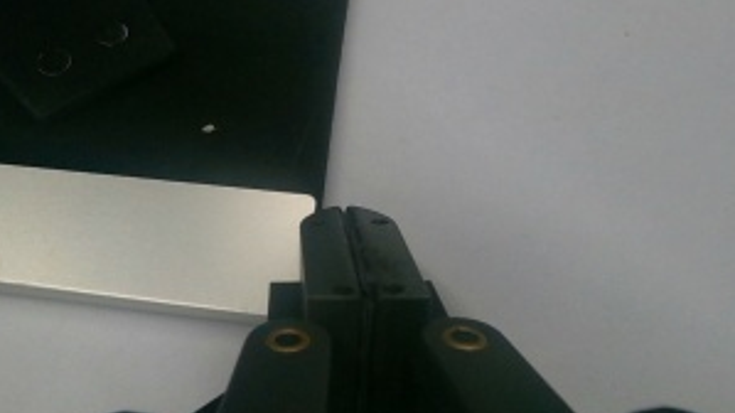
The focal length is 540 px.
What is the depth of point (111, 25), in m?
0.141
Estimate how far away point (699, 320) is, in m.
0.109
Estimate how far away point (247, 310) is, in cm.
9.3
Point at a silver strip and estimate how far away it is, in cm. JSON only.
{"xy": [23, 234], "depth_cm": 10.1}
